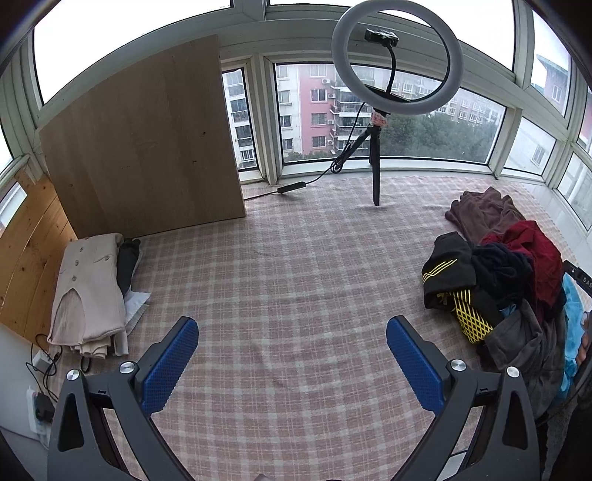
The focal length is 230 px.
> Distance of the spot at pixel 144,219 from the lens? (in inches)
Estimated at 18.7 in.
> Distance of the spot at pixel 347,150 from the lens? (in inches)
Estimated at 18.4 in.
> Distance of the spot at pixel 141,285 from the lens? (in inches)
Estimated at 16.1 in.
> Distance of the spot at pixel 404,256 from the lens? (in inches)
Estimated at 16.4 in.
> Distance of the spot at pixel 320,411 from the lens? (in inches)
Estimated at 10.3 in.
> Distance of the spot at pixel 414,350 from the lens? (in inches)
Estimated at 3.2 in.
